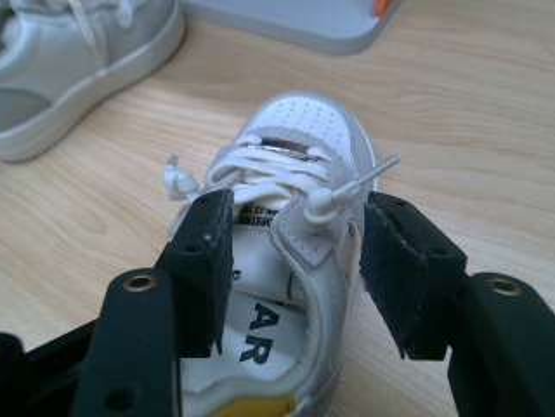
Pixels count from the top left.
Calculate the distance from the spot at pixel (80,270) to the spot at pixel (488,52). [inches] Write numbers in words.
Ten inches.
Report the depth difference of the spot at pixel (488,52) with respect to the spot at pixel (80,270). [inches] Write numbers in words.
Two inches.
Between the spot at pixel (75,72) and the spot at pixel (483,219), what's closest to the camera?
The spot at pixel (483,219).
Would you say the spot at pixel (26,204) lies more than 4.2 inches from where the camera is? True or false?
True.
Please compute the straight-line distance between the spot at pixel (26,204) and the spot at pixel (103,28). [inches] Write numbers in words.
Four inches.
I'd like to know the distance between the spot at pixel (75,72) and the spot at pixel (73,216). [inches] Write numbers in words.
Three inches.
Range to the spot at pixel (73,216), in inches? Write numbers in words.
Eight inches.
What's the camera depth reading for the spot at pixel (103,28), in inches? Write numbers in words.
Nine inches.
